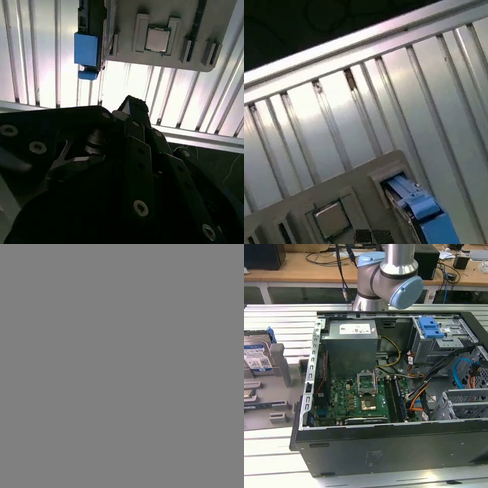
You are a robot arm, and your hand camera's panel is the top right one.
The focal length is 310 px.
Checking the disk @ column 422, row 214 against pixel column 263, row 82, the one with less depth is the disk @ column 422, row 214.
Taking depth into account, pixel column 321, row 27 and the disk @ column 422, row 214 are 111.7 cm apart.
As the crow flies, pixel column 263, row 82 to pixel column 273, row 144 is 7.5 cm.
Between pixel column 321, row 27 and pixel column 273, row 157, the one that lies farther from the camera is pixel column 321, row 27.
